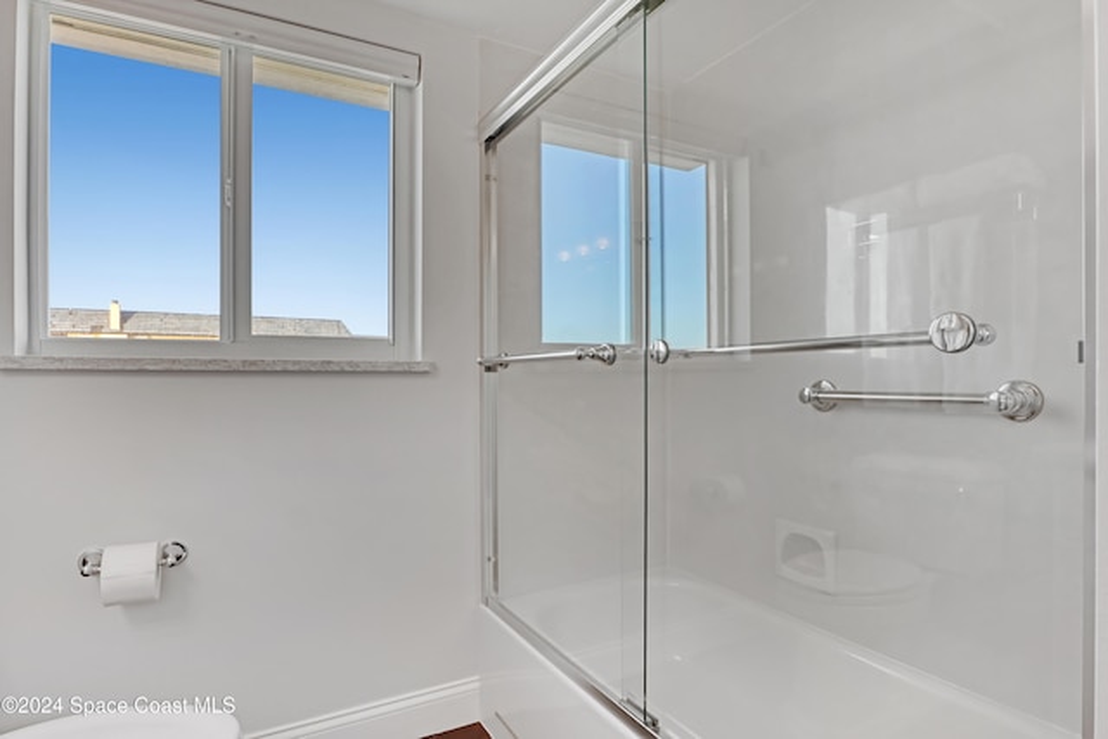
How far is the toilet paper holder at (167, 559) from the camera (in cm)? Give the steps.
Opposite edges: (77, 565), (188, 551)
Physical size ~ 27.4 cm
Apparent size = sqrt((188 - 77)**2 + (565 - 551)**2) = 112 px
Focal length ~ 610 px
Distance = focal length * physical size / apparent size = 610 * 27.4 / 112 = 149.2 cm
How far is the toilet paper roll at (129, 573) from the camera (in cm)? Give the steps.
Opposite edges: (129, 543), (129, 603)
Physical size ~ 14.2 cm
Apparent size = 603 - 543 = 60 px
Distance = focal length * physical size / apparent size = 610 * 14.2 / 60 = 144.4 cm
